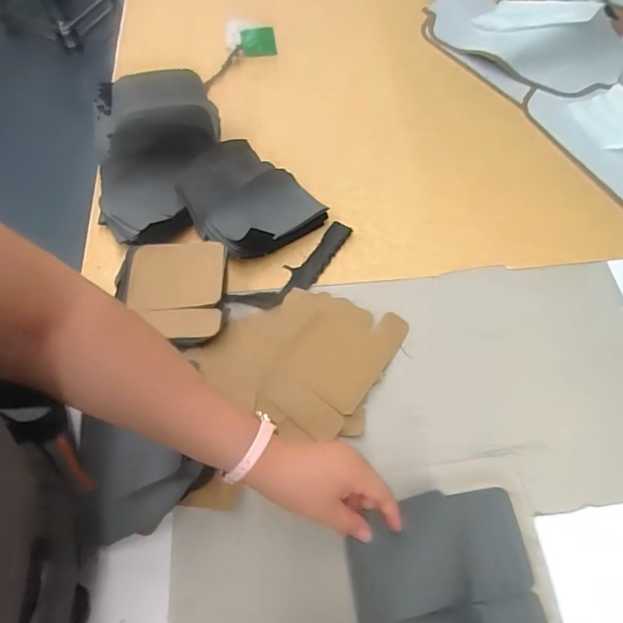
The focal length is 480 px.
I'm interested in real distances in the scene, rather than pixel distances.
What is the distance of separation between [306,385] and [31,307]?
29.2 centimetres

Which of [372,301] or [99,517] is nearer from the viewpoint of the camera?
[99,517]

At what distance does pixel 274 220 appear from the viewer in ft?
2.08

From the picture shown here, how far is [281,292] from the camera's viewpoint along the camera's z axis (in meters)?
0.61

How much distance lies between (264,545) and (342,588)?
0.08 meters

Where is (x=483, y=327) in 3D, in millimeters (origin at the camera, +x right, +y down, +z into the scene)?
(220, 20, 593)

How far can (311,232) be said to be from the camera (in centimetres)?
65.2

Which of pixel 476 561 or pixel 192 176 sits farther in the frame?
pixel 192 176

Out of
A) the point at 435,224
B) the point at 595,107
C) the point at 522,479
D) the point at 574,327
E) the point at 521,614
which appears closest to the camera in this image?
the point at 521,614

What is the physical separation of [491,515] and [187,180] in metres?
0.54

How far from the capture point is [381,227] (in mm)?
670

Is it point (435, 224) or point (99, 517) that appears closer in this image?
point (99, 517)

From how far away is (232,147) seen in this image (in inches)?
26.07

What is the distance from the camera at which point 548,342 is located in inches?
23.04

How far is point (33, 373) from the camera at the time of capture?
1.141 ft

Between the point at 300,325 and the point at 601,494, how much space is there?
38.0 centimetres

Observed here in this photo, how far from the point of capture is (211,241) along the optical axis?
634mm

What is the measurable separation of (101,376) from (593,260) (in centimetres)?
61.5

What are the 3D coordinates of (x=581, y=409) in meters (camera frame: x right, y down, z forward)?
(0.324, 0.116, 0.550)

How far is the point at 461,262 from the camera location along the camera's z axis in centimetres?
63.0

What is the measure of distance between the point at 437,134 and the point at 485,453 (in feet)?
1.63

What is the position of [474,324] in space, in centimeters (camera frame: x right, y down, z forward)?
(20.9, 1.5, 59.5)

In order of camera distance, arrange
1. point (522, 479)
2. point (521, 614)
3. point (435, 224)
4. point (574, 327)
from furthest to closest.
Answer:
point (435, 224)
point (574, 327)
point (522, 479)
point (521, 614)
